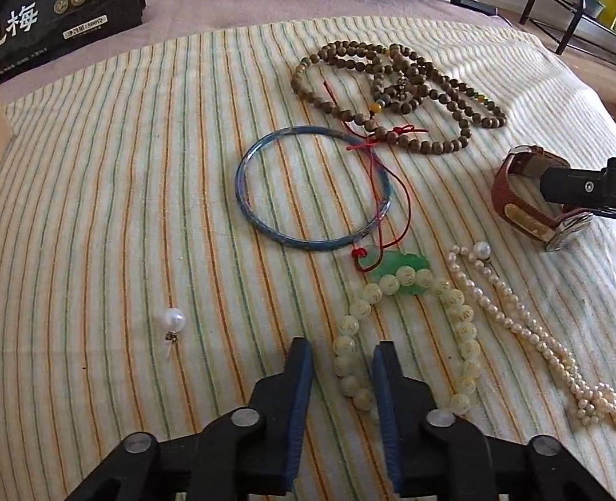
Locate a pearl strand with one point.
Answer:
[540,342]

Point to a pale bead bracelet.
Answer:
(463, 328)

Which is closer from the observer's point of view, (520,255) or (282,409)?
(282,409)

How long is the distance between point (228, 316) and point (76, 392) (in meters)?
0.068

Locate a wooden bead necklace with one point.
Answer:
(395, 89)

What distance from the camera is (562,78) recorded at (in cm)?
25.6

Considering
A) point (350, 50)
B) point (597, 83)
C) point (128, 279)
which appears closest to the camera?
point (128, 279)

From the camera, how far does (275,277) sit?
0.132 m

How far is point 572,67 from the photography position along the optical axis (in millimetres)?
1108

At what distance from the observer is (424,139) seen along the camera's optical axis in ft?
0.591

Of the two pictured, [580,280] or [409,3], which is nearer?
[580,280]

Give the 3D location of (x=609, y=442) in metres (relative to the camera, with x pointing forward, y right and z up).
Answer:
(0.096, 0.134, -0.087)

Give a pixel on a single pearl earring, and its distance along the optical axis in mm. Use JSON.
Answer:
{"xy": [174, 319], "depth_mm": 118}

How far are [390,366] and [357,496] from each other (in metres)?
0.047

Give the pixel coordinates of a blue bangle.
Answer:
(316, 186)

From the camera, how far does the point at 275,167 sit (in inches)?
6.29

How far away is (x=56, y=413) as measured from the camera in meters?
0.097

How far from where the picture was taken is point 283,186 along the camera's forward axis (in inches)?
6.08

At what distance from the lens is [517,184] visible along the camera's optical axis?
17.0cm

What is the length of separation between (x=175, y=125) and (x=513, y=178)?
0.623 feet

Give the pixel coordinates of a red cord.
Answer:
[360,255]

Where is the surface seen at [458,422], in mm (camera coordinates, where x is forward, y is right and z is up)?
(69, 34, -40)

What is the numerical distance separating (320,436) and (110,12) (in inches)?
14.65
